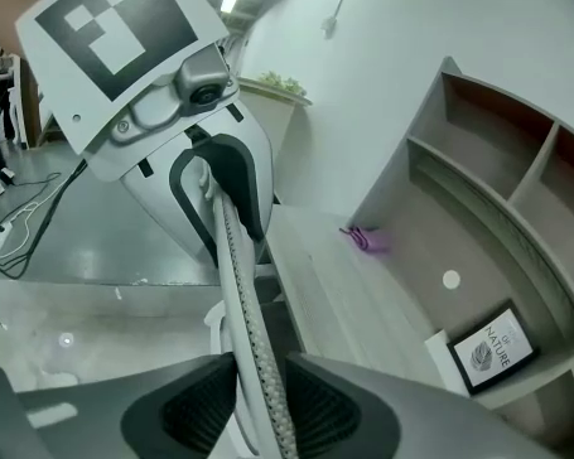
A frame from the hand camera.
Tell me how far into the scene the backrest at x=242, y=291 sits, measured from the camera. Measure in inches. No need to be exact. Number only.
4
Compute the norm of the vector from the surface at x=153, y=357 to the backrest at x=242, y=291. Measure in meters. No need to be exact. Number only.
0.96
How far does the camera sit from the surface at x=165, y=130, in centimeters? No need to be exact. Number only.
9
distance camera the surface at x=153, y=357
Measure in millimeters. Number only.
626
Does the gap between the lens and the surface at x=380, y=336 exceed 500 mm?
no
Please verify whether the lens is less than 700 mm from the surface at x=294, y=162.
no
